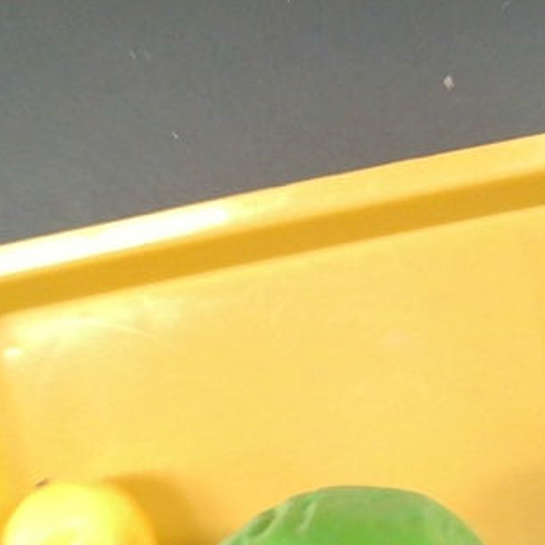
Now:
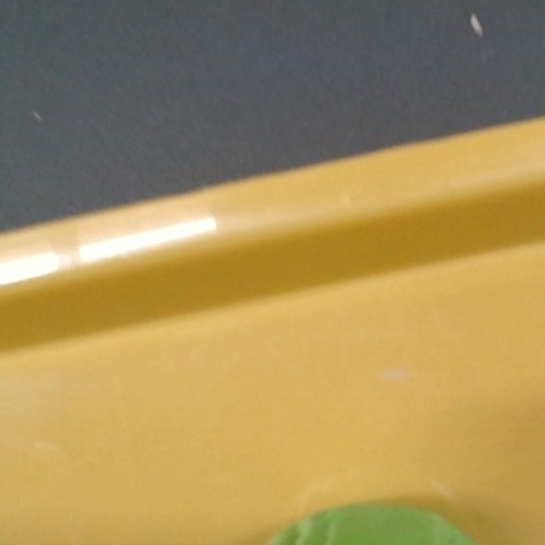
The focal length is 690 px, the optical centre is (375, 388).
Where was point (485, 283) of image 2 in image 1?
[452, 242]
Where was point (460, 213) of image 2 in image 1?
[437, 200]
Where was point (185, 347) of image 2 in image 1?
[268, 280]
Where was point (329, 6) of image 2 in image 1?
[357, 68]
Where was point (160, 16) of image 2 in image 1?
[252, 73]
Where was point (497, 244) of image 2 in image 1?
[460, 218]
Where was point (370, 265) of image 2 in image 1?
[382, 230]
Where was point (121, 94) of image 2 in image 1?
[228, 122]
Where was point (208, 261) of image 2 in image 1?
[287, 227]
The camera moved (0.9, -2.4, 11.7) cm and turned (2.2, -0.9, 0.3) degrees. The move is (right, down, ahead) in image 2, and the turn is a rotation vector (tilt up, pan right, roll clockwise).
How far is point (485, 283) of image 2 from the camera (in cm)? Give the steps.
In image 1: (452, 242)
Lens distortion: small
With the camera's turn undone = (452, 242) rotated by (-2.2, 0.9, -0.3) degrees = (462, 269)
Shift in x = 462 - 485 = -23 px
Pixels from centre = 462 - 375 = 87 px
Depth = (focal length * move right - pixels from centre * move ahead) / shift = (690 * 0.9 - 87 * 11.7) / (-23) = (621 - 1017.9) / (-23) = -396.9 / (-23) = 17.3 cm
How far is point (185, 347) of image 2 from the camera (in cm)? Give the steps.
In image 1: (268, 280)
Lens distortion: small
With the camera's turn undone = (268, 280) rotated by (-2.2, 0.9, -0.3) degrees = (279, 308)
Shift in x = 279 - 185 = 94 px
Pixels from centre = 279 - 375 = -96 px
Depth = (focal length * move right - pixels from centre * move ahead) / shift = (690 * 0.9 - (-96) * 11.7) / 94 = (621 - (-1123.2)) / 94 = 1744.2 / 94 = 18.6 cm
